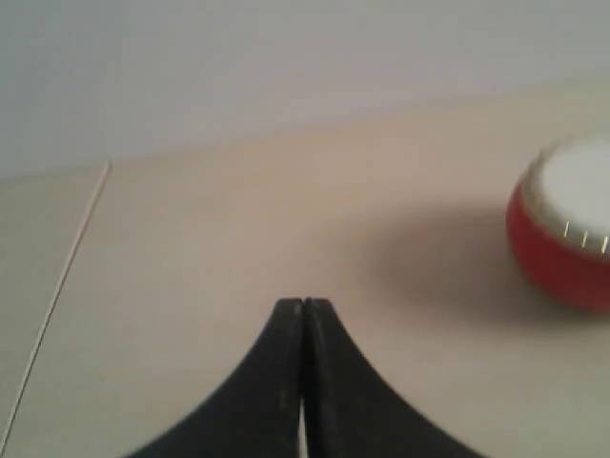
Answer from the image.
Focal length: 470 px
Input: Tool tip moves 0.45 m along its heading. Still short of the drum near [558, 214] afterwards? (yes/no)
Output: No.
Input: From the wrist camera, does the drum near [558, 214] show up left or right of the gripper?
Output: Right.
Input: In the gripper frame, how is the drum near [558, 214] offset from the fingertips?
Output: Right 0.171 m / down 0.045 m / forward 0.198 m.
